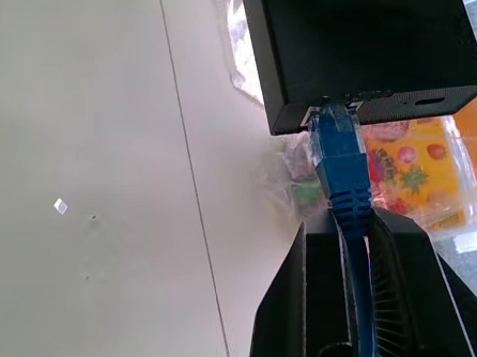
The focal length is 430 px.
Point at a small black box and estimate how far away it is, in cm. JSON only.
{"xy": [362, 26], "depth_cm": 9.7}
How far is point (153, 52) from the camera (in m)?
0.310
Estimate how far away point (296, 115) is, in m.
0.102
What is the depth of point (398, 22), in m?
0.099
